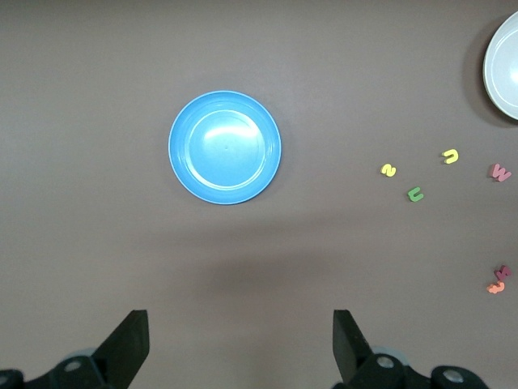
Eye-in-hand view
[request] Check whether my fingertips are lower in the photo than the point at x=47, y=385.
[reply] No.
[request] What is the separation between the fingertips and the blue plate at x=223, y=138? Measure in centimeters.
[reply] Around 43.9 centimeters to the blue plate at x=223, y=138.
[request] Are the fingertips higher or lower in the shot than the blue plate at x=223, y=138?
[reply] In the shot, the fingertips appear lower than the blue plate at x=223, y=138.
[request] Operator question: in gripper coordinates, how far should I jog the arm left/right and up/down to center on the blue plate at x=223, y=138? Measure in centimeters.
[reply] The gripper should go 5.8 centimeters left and 13.4 centimeters up.
